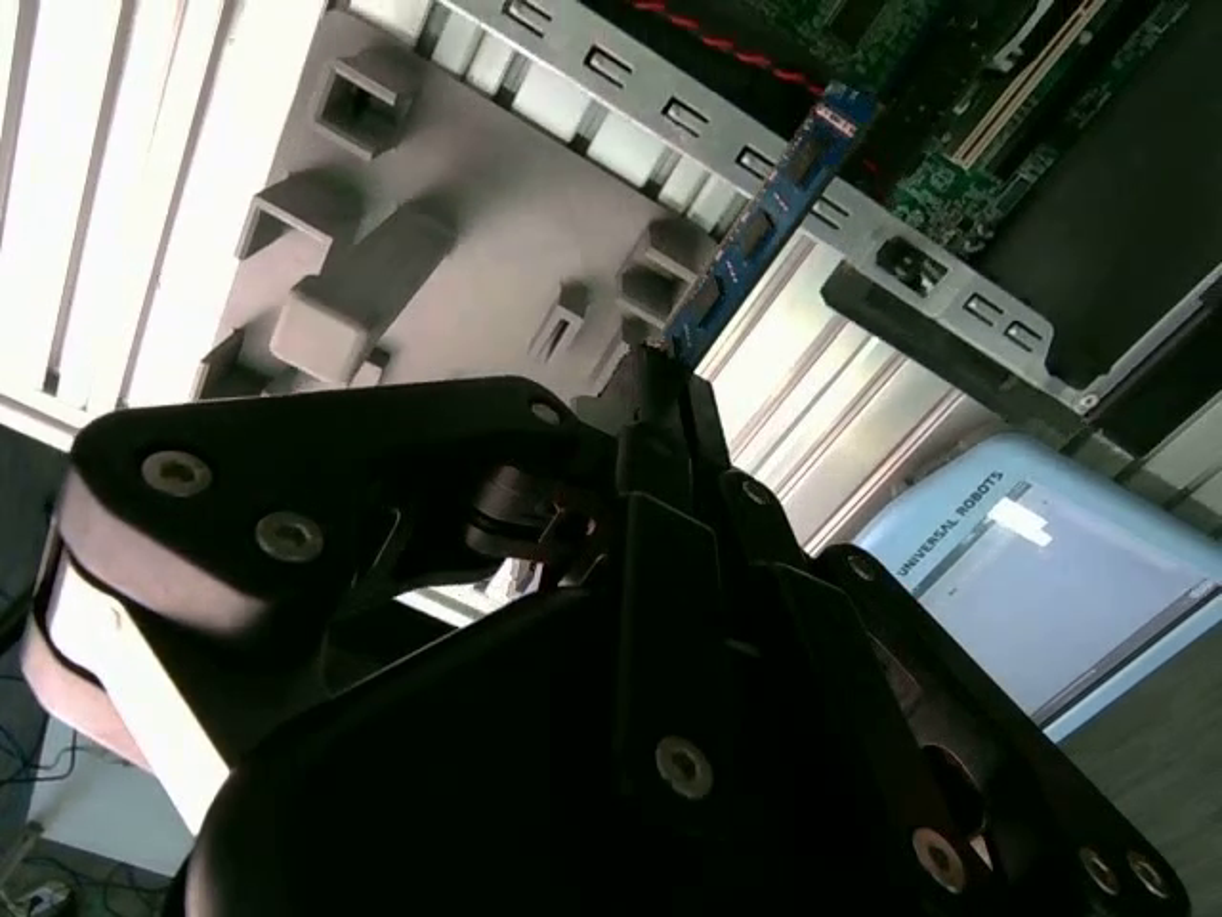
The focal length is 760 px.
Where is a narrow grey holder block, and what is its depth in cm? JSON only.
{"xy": [367, 94], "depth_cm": 33.0}
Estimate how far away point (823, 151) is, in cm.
14.9
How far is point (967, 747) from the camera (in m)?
0.101
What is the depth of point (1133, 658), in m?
0.479
